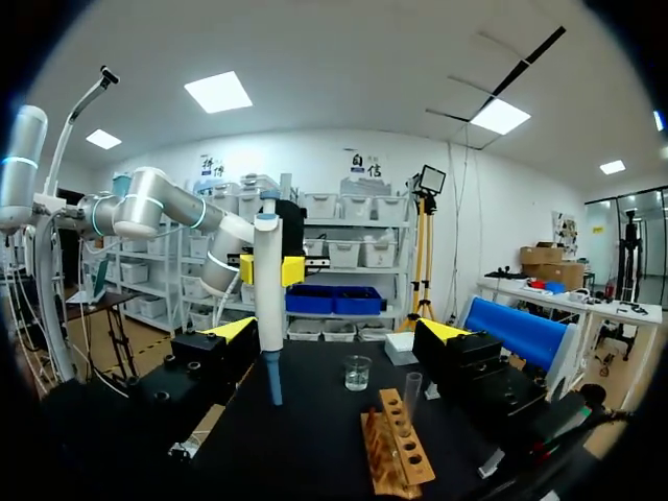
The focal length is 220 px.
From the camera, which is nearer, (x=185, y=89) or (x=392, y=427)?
(x=392, y=427)

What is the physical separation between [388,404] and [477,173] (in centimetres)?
319.9

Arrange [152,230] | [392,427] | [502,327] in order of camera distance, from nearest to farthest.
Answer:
[392,427] → [502,327] → [152,230]

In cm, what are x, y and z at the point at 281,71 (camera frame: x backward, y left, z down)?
(-144.8, 50.4, -152.1)

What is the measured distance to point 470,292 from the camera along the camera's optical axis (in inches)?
99.18

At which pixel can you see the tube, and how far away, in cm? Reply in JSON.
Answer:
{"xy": [412, 389], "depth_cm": 22.9}

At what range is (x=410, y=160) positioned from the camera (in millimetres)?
2523

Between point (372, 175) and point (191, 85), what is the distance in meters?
2.26

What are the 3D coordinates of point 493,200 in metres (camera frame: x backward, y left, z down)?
(-2.558, -2.225, -0.624)

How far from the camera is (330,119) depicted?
230.8cm

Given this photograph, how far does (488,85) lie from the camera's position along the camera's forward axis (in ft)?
4.10

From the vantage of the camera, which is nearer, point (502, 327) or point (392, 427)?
point (392, 427)

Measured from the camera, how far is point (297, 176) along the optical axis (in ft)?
8.13

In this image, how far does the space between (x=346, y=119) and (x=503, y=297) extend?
318.9 cm

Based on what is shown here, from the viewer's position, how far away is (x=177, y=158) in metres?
2.44

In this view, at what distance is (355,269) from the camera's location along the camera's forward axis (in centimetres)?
189.0

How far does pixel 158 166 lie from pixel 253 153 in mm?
1743

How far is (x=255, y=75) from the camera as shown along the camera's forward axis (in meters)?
1.46

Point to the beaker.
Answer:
(357, 373)
